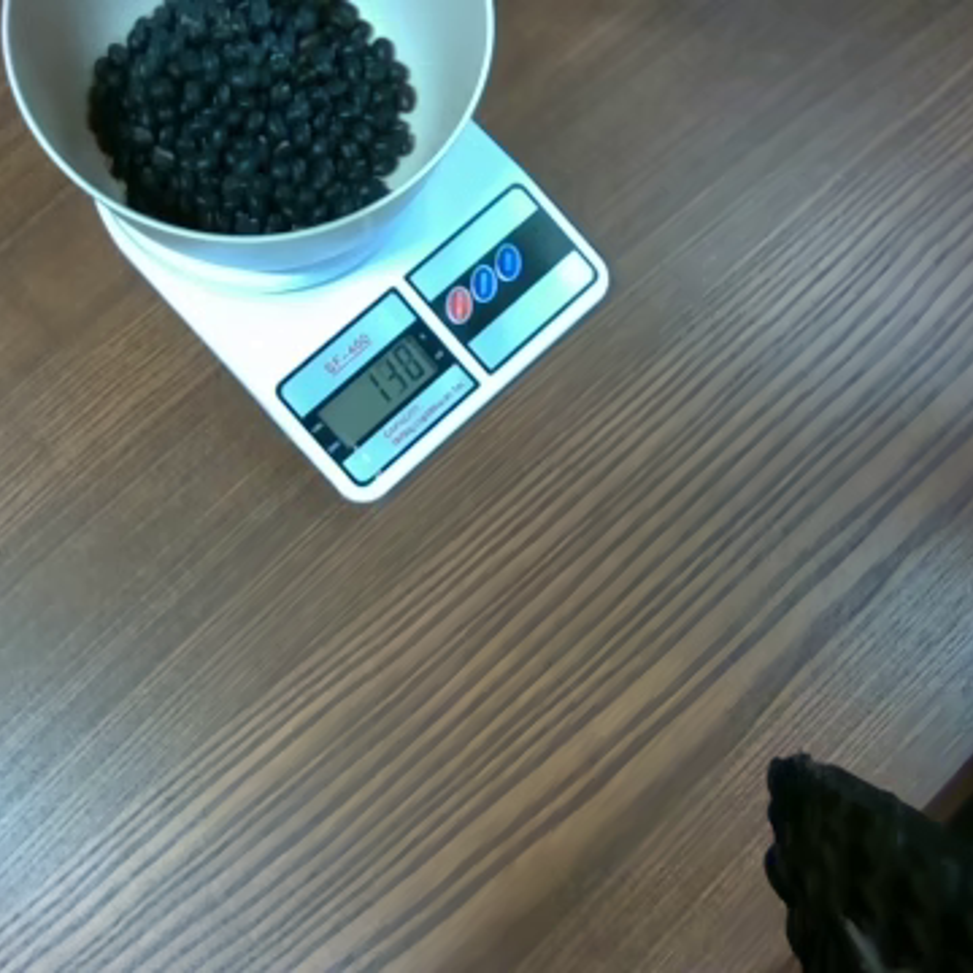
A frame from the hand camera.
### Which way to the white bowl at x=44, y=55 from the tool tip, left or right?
left

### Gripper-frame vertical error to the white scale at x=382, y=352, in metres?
down: 0.04

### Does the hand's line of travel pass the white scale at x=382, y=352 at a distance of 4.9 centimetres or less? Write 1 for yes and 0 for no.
1

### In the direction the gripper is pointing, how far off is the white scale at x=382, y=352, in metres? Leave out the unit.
0.28

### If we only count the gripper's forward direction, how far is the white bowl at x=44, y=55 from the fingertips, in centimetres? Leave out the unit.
28

